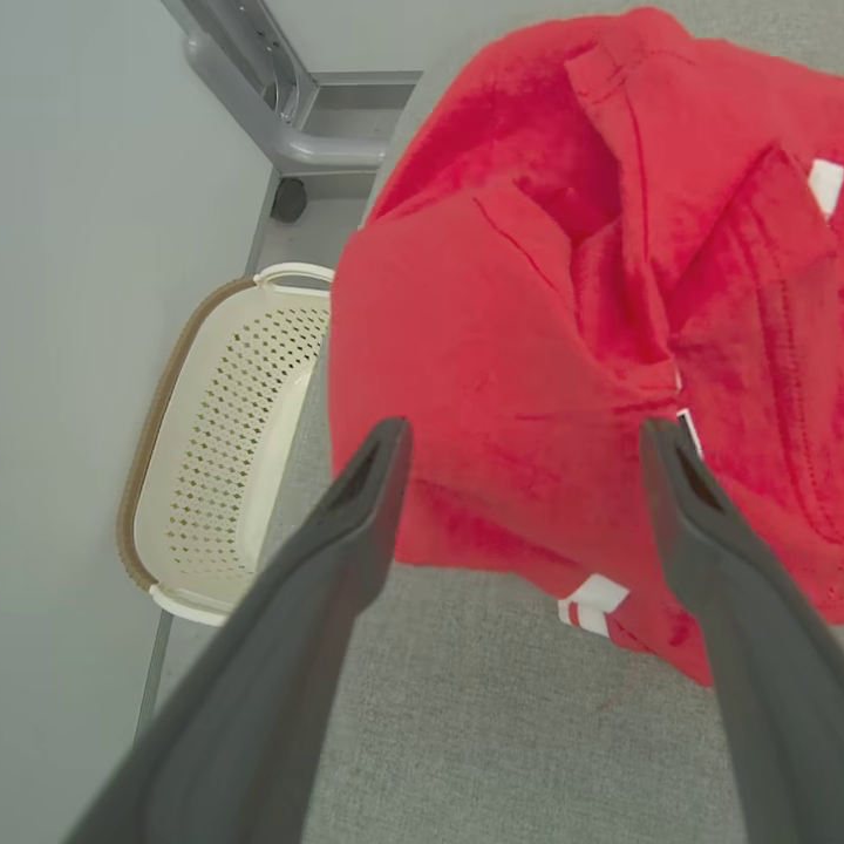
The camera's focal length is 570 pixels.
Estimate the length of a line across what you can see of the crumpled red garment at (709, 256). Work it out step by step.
Physical size ≈ 18.6 cm
Endpoints: (563, 616), (789, 63)
Size in pixels = √((789 - 563)² + (616 - 63)²) = 597 px
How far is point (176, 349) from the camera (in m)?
0.553
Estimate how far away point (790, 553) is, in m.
0.138
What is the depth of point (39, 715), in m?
0.433
